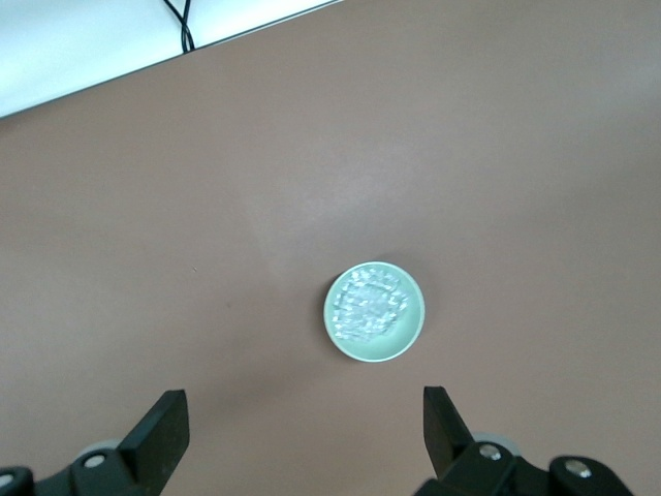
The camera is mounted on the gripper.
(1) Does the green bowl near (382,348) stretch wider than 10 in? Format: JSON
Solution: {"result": false}
